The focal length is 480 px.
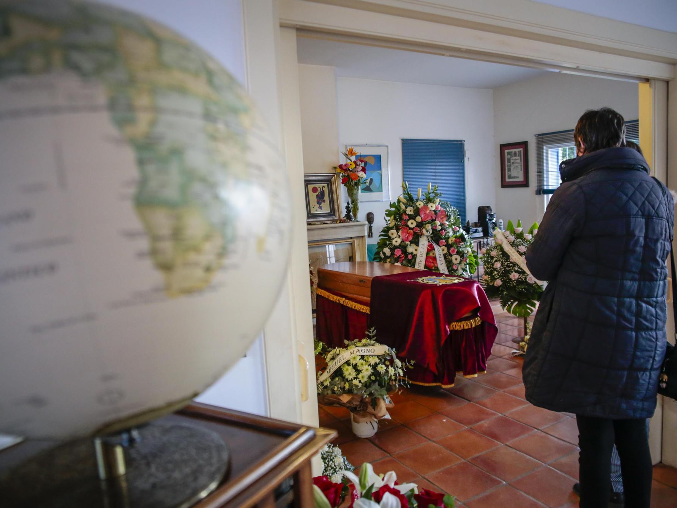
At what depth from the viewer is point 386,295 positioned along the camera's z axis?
11.8 ft

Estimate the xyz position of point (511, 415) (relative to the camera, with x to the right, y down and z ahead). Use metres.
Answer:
(1.19, 1.11, 3.31)

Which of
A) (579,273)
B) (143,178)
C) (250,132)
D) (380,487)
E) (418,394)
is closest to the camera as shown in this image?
(143,178)

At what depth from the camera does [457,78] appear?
7475 millimetres

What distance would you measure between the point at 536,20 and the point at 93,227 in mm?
2040

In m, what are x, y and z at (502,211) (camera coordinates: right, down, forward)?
(2.90, -0.75, 8.48)

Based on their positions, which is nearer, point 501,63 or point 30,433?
point 30,433

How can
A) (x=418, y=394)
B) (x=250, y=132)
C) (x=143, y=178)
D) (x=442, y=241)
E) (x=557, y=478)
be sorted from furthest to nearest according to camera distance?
(x=442, y=241), (x=418, y=394), (x=557, y=478), (x=250, y=132), (x=143, y=178)

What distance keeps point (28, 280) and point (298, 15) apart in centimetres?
127

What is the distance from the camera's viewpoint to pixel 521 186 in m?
8.06

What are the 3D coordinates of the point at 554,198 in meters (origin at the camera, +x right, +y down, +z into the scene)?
(0.82, -0.21, 1.81)

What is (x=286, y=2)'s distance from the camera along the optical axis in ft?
4.48

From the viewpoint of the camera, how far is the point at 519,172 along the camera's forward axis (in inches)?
318

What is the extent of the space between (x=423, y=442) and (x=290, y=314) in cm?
208

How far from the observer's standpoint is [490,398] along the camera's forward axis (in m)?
3.60

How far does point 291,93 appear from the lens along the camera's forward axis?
1.43 meters

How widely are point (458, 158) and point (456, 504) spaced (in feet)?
22.0

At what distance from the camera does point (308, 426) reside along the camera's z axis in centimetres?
60

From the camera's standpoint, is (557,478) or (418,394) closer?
(557,478)

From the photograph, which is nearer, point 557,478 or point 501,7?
point 501,7

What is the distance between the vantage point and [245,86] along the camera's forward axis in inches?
48.9

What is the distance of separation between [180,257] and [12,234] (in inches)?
4.3

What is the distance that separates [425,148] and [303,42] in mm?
3092
